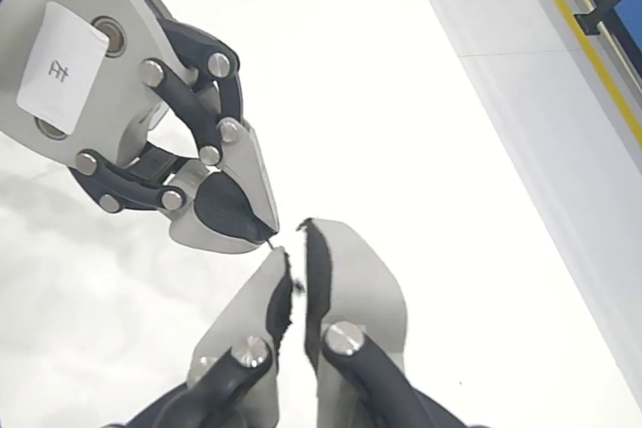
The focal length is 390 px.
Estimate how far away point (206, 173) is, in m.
0.168
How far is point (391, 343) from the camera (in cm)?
9.8
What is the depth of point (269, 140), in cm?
39.0
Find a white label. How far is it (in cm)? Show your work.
Pixel: (70, 51)
Endpoints: (39, 118), (81, 18)
Size in pixels = sqrt((81 - 39)^2 + (118 - 18)^2) = 108 px
Actual size: about 3.7 cm
Distance from the camera = focal length * actual size / size in pixels = 390 * 3.7 / 108 = 13.4 cm
